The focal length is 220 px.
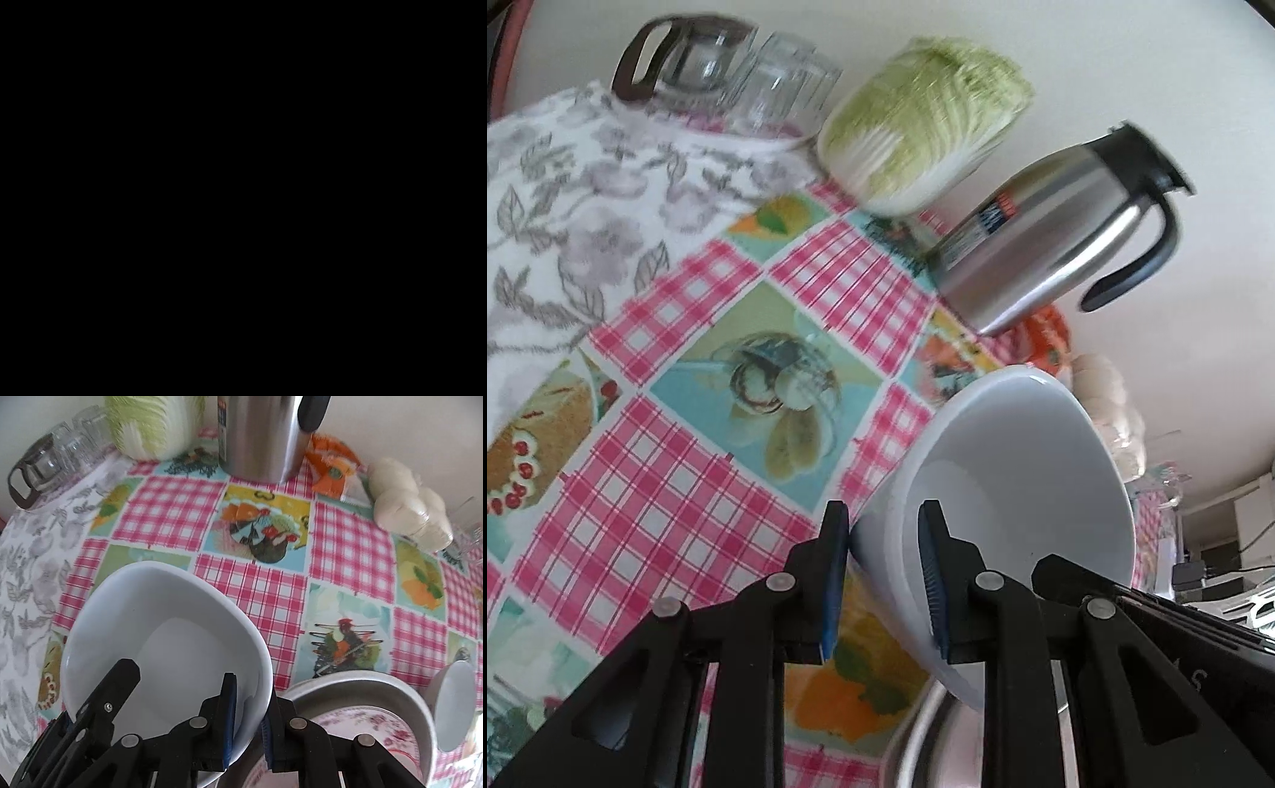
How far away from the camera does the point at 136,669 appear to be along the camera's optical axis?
11.9 cm

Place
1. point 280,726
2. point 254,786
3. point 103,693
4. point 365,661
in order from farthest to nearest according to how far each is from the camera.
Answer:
point 365,661 > point 254,786 > point 103,693 > point 280,726

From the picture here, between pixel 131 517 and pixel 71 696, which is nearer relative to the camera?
pixel 71 696

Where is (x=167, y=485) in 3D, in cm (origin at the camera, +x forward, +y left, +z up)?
(28.1, 10.4, 15.4)

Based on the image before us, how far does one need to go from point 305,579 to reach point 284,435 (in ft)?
0.591

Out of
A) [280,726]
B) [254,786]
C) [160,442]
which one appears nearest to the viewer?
[280,726]

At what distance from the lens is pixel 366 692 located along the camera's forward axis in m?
0.147

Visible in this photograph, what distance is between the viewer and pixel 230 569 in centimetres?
23.7

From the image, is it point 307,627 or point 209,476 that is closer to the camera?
point 307,627

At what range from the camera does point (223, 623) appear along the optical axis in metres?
0.110

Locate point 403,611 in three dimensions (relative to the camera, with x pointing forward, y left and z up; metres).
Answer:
(0.231, -0.208, -0.018)

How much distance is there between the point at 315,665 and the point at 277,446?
26.2 centimetres

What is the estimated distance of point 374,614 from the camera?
227 millimetres

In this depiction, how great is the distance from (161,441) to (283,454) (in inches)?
6.52

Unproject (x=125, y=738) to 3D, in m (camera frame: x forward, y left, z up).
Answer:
(0.058, 0.041, -0.050)

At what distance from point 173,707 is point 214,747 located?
0.264 ft

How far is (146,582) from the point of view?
4.43 inches

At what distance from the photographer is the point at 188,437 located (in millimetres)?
271

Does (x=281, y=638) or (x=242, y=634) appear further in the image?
(x=281, y=638)

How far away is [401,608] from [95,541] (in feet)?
1.341

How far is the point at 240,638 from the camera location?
103 mm

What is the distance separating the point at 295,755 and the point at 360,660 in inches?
7.35

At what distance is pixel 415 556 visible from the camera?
0.261 m
